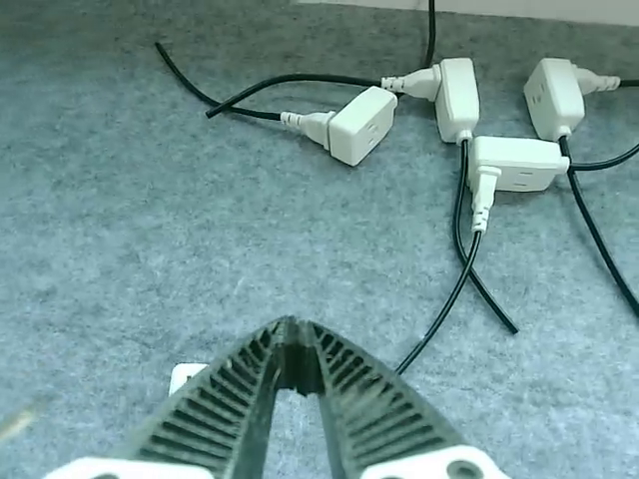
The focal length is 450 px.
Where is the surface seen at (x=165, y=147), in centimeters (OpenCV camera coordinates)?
(-11.1, -6.2, 30.0)

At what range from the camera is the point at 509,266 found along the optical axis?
258 millimetres

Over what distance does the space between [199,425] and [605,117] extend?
1.090 ft

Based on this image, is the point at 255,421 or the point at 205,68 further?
the point at 205,68

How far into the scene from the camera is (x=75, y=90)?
325 mm

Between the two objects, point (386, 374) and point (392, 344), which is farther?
point (392, 344)

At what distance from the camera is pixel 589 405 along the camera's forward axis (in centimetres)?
22.2

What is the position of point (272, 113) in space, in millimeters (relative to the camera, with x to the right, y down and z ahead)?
(-40, -85, 302)

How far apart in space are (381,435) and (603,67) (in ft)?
1.173

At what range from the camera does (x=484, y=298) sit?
9.66 inches

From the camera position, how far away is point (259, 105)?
31.9 centimetres

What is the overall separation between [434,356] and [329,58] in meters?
0.231

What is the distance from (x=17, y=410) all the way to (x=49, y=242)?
0.309 feet

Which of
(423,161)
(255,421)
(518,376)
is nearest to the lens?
(255,421)

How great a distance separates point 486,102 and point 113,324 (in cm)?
27.8

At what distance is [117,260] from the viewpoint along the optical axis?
260 mm

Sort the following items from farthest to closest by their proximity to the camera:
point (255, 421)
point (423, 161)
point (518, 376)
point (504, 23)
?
point (504, 23) > point (423, 161) > point (518, 376) > point (255, 421)

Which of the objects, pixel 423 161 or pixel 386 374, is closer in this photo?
pixel 386 374

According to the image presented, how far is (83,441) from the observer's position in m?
0.214

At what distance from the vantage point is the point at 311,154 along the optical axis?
29.8 centimetres

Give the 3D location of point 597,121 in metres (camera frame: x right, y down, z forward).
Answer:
(0.181, -0.081, 0.308)

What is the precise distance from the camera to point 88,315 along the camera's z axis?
24.4 cm

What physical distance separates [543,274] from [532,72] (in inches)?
6.51
